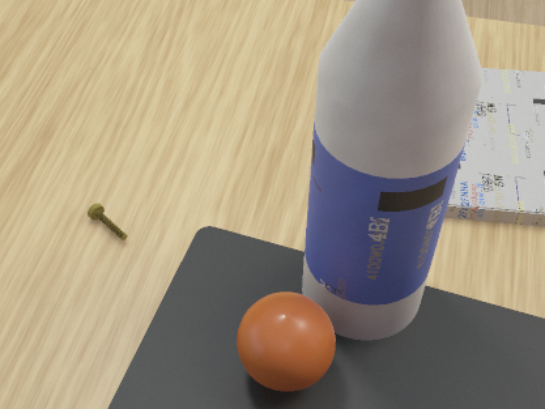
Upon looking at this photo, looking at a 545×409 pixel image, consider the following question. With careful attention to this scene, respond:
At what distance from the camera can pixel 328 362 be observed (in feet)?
1.491

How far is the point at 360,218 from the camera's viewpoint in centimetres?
41.4

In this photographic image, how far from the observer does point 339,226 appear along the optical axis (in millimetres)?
427

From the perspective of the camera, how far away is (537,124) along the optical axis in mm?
607

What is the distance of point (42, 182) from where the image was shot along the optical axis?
1.912ft

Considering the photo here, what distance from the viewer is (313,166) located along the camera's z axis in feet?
1.399

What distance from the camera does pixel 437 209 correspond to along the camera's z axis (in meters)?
0.419

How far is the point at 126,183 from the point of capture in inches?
22.96

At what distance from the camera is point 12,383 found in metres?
0.479

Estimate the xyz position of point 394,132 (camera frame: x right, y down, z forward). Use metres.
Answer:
(0.054, -0.032, 0.363)
